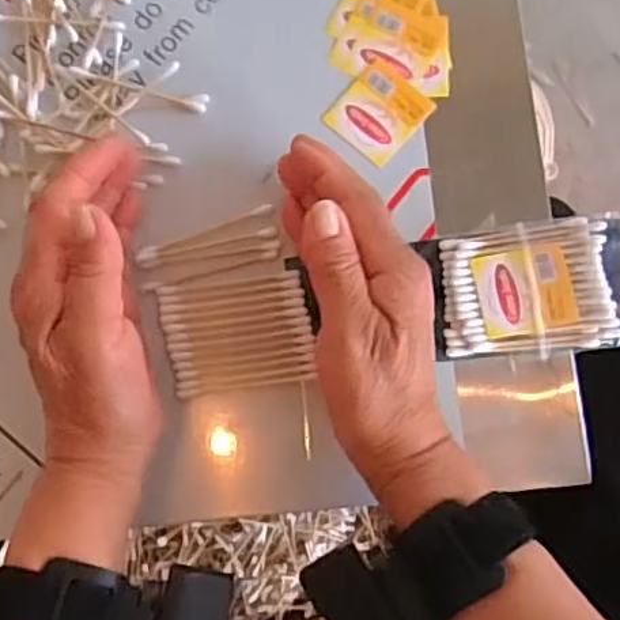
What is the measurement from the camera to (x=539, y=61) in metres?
0.87

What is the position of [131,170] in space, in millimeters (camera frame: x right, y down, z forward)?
(-88, -69, 372)

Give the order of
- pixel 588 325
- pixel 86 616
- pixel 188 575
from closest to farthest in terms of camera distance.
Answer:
pixel 86 616
pixel 188 575
pixel 588 325

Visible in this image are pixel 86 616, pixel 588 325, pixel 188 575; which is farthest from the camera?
pixel 588 325

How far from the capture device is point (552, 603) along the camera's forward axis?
0.28 m

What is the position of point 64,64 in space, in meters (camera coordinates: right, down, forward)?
(-0.127, -0.127, 0.389)

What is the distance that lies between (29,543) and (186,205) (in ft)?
0.57

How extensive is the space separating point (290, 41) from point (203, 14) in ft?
0.16

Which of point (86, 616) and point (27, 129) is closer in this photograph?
point (86, 616)

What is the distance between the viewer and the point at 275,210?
381mm

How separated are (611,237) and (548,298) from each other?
0.04 meters

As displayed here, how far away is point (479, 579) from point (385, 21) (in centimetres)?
27.0

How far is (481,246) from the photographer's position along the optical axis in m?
0.38

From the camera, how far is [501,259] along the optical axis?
37.5cm

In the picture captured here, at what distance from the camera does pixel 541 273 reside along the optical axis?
37.2 cm

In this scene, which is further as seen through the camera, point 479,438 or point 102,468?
point 479,438

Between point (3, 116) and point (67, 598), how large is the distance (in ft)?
0.77

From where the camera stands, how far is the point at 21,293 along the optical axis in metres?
0.31

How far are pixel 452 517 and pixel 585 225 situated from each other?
0.542 ft

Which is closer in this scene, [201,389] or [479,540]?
[479,540]

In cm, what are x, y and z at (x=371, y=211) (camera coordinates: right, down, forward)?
(2.6, -4.2, 32.3)

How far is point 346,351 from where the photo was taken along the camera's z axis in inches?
11.86

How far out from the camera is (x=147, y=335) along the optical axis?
14.83 inches
